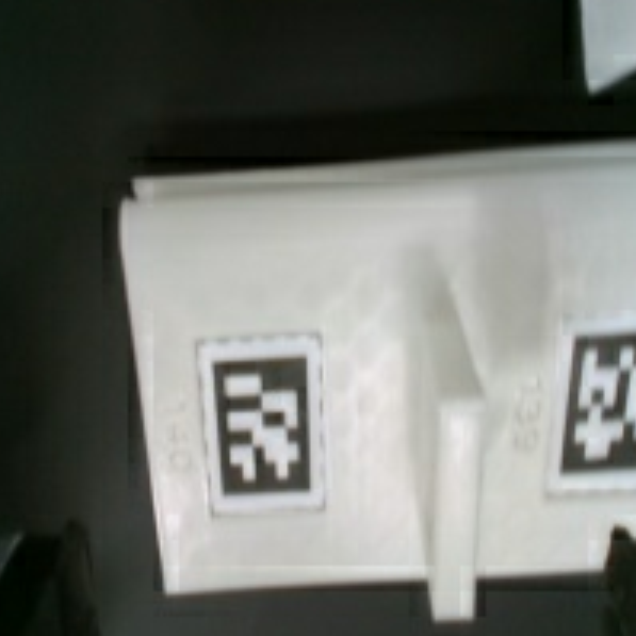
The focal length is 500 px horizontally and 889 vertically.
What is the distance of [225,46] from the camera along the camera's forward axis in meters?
0.101

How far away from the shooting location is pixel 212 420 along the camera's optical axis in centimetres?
10.8

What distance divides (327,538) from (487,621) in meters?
0.053

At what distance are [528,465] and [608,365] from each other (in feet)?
0.065

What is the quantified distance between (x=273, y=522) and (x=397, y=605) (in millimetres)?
43

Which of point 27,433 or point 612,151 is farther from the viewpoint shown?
point 27,433

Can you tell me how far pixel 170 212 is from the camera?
9.9cm

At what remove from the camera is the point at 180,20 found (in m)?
0.100

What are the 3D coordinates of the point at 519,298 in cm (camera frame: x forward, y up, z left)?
(10.2, 0.2, -4.0)

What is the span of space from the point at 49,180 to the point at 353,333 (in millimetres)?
68

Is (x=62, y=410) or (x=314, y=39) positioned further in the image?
(x=62, y=410)

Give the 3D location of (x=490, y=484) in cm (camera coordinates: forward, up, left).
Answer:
(11.3, -2.1, -3.8)

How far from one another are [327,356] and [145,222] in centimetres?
3.9

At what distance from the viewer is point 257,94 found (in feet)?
0.340

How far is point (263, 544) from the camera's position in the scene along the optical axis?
11.6 cm

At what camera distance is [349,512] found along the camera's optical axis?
11.4 cm

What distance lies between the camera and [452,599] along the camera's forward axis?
0.097 meters

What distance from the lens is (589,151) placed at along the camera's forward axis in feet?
0.335

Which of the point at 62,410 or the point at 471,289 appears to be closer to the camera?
the point at 471,289

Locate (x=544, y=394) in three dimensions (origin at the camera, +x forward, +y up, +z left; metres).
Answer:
(0.107, -0.009, -0.048)

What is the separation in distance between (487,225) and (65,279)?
0.092 meters
